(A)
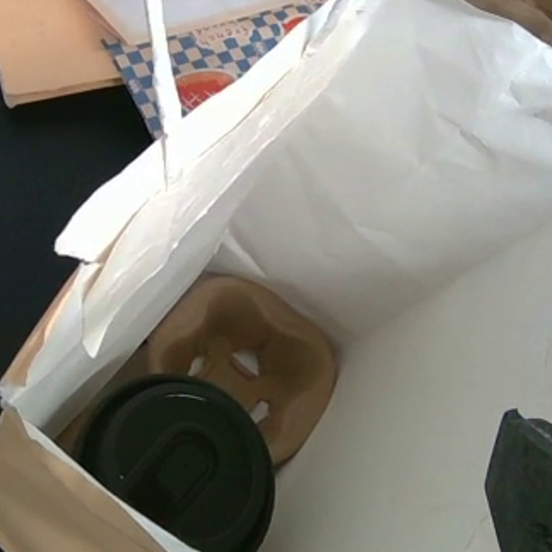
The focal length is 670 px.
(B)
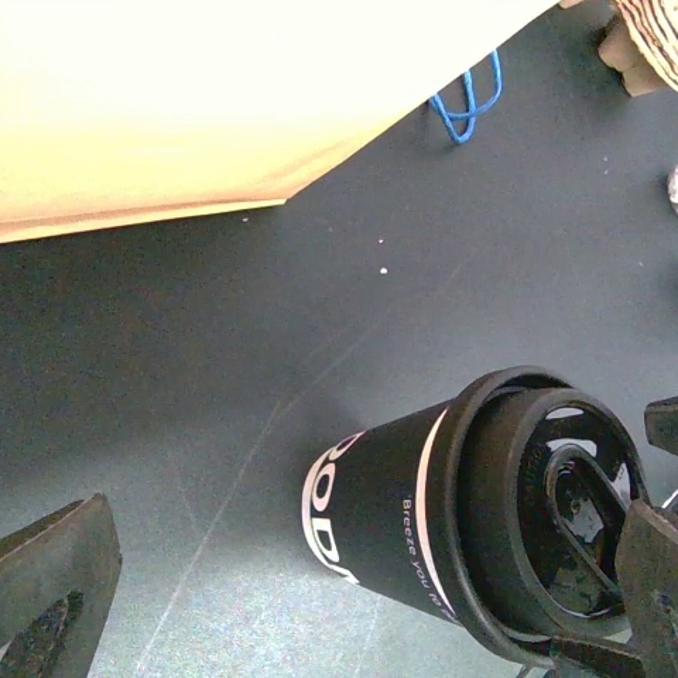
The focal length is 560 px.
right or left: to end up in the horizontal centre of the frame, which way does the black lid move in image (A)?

right

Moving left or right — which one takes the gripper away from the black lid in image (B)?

left

